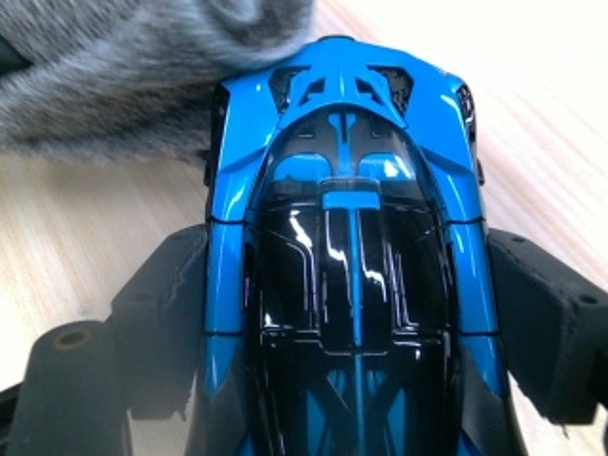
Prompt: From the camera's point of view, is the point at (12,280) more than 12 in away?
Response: No

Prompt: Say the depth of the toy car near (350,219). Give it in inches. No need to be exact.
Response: Around 3 in

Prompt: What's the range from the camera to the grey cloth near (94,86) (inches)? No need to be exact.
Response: Around 5 in

